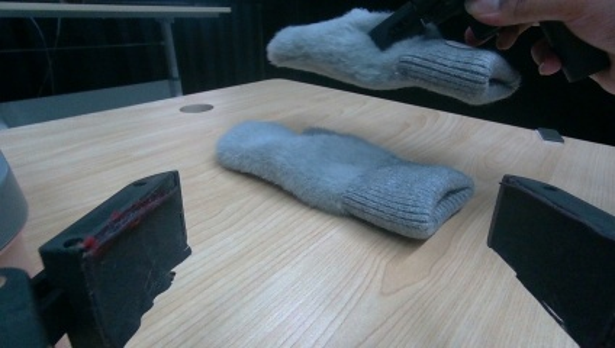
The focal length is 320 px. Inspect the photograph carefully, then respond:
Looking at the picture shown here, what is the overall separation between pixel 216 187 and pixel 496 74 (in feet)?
0.75

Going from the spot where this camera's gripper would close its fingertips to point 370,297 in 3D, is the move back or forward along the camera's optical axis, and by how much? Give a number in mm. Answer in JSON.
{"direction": "forward", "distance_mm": 53}

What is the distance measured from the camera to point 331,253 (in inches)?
7.77

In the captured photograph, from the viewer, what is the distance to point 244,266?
0.19 meters

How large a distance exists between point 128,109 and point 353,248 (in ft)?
1.43

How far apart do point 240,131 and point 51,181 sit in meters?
0.17

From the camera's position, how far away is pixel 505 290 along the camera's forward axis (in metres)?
0.17

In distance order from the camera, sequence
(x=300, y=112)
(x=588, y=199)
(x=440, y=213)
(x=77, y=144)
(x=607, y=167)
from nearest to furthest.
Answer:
(x=440, y=213)
(x=588, y=199)
(x=607, y=167)
(x=77, y=144)
(x=300, y=112)

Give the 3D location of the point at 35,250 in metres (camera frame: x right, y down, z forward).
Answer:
(-0.169, 0.047, 0.194)

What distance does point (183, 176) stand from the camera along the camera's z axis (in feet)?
0.94

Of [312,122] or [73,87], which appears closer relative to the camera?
[312,122]

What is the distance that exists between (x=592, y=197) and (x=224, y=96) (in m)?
0.50

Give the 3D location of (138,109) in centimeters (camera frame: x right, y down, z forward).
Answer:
(-25.9, -9.9, 47.9)

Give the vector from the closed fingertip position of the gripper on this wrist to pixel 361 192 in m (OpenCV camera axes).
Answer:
(0.028, 0.005, 0.103)

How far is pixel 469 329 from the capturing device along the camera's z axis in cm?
15.0

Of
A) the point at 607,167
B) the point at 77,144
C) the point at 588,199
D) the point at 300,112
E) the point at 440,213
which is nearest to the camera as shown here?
the point at 440,213

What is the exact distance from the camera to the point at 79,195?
0.835 feet

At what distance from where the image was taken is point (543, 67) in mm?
213

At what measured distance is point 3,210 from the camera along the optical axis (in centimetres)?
8.6

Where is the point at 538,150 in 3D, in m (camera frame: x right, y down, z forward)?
(0.261, -0.027, 0.352)

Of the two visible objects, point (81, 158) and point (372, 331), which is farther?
point (81, 158)

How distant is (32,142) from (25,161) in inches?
2.30

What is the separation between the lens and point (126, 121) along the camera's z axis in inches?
16.76

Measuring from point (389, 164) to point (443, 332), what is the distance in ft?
0.41

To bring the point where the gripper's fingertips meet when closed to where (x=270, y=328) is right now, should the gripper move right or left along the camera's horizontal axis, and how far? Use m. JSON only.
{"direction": "left", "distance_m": 0.027}

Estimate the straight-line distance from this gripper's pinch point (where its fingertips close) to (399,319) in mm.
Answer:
84
